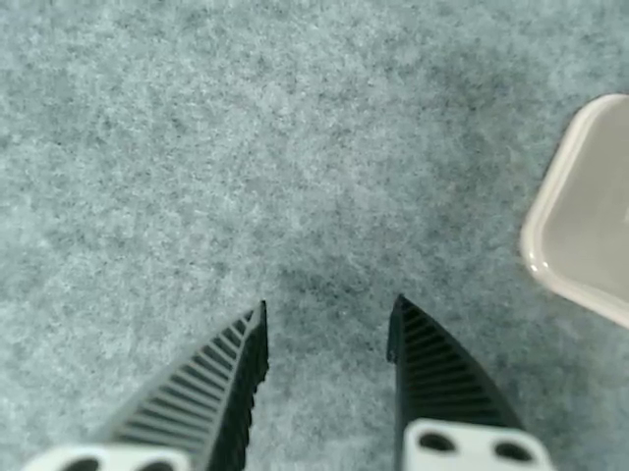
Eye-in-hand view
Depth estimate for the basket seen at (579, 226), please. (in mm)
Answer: I'd estimate 125 mm.
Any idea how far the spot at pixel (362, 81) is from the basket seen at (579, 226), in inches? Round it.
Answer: ~3 in
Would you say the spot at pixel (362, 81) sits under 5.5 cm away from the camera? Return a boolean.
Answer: false
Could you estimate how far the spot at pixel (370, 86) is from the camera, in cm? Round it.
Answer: The depth is 12 cm.
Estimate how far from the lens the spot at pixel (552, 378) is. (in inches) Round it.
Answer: Its depth is about 5 in.
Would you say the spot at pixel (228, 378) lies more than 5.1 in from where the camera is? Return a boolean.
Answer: false
